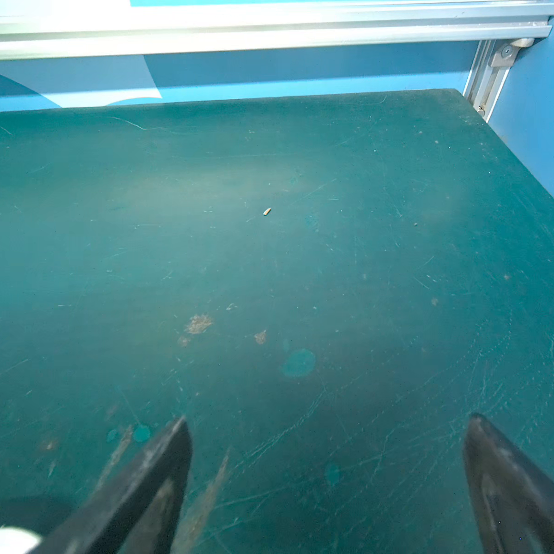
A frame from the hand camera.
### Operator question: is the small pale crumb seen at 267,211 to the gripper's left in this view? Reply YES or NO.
YES

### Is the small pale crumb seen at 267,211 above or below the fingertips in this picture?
Above

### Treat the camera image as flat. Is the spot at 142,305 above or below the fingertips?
Above

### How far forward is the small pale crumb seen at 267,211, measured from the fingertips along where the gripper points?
Around 18.8 cm

